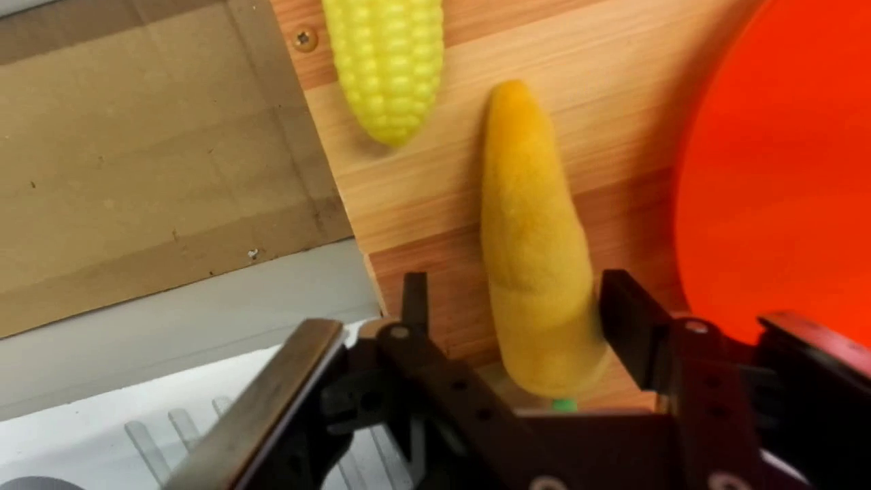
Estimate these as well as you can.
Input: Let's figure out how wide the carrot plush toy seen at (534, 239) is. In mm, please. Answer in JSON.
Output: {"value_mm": 33}
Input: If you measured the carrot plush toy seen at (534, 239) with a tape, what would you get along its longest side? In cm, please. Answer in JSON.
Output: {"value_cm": 10.5}
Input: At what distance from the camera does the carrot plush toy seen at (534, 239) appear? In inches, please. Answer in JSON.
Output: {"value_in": 5.8}
